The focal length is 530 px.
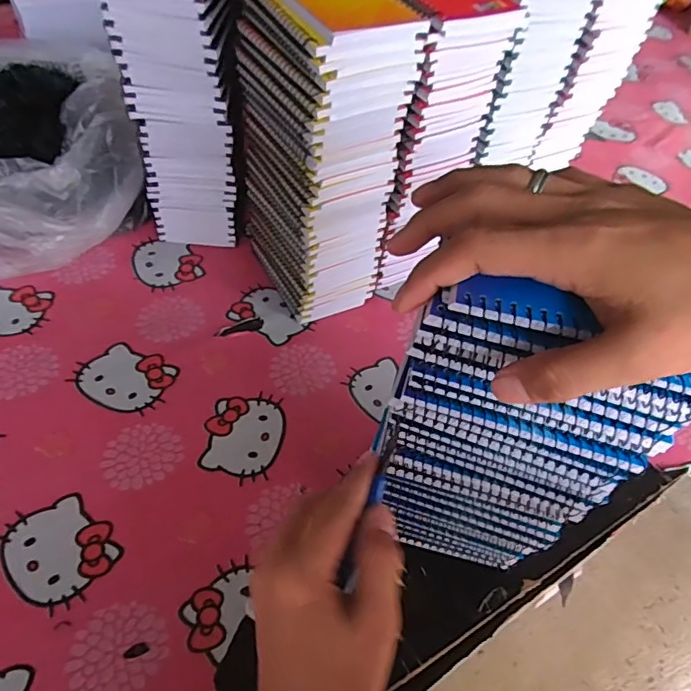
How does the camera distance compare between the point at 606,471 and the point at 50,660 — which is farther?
the point at 50,660

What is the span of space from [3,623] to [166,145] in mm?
443

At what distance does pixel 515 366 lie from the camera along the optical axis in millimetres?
221

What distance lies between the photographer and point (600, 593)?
1.318 meters

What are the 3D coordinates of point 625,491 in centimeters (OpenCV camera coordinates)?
(26.2, 13.8, 48.9)

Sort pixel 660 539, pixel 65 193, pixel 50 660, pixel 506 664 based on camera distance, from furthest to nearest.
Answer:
pixel 660 539 → pixel 506 664 → pixel 65 193 → pixel 50 660

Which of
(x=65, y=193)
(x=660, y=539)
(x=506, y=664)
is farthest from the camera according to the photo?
(x=660, y=539)

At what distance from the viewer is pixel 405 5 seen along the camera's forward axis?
42.1cm

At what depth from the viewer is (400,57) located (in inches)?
16.16

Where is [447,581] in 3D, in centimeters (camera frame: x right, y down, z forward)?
(8.3, 19.3, 41.7)

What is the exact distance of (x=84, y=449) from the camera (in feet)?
1.495

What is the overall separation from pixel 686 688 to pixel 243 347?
140.7 cm

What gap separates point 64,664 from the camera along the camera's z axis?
34.8cm

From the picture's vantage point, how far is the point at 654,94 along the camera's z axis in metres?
1.140

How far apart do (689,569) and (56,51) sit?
5.862ft

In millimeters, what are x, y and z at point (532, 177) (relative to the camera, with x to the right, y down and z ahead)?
(83, -73, 243)

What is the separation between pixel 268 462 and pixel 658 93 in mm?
1152

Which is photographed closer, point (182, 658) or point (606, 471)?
point (606, 471)

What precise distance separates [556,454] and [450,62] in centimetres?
33.2

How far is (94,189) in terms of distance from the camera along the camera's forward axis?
0.552m

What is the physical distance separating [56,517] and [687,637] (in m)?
1.526

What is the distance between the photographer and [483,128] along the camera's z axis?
53.7cm

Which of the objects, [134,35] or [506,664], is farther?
[506,664]
